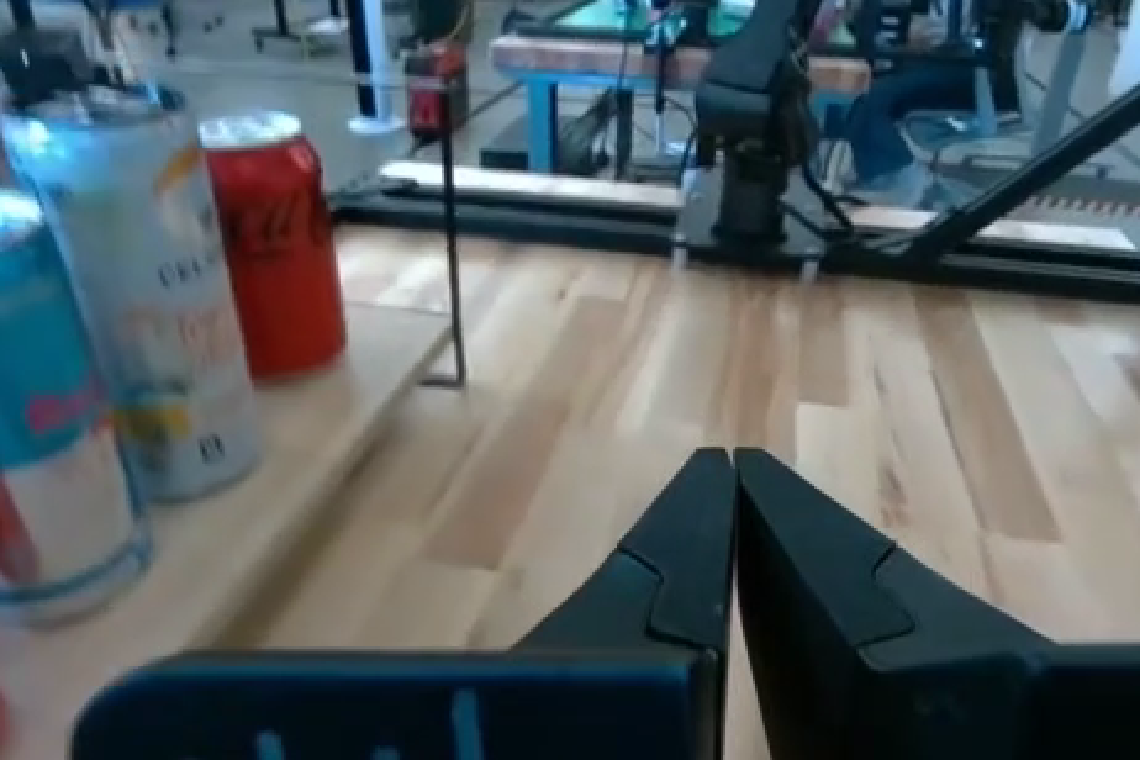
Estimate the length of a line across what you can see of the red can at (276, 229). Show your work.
Real size ≈ 12.6 cm
Endpoints: (252, 113), (307, 371)
Size in the image = sqrt((307 - 252)^2 + (371 - 113)^2) = 264 px
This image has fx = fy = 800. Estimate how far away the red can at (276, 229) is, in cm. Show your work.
Distance = focal length * real size / size in the image = 800 * 12.6 / 264 = 38.2 cm
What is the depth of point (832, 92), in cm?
161.9
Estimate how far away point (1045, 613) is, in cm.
35.0
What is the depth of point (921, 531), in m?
0.394
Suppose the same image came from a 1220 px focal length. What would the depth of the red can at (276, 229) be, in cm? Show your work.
Distance = focal length * real size / size in the image = 1220 * 12.6 / 264 = 58.2 cm
